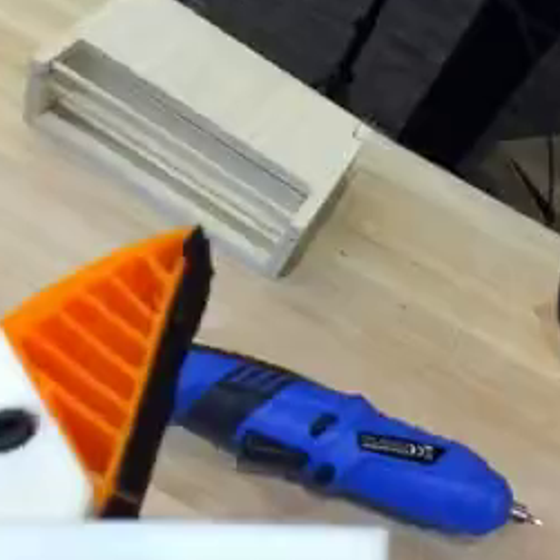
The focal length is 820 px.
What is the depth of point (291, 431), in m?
0.411
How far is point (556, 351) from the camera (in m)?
0.565
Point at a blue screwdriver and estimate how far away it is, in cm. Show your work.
Location: (346, 436)
Edges: (337, 497), (370, 404)
Span in pixels = sqrt((370 - 337)^2 + (497 - 404)^2) = 99 px
Real span ≈ 4.9 cm
Depth = focal length * real span / span in pixels = 820 * 4.9 / 99 = 40.6 cm
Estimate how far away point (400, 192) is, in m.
0.594
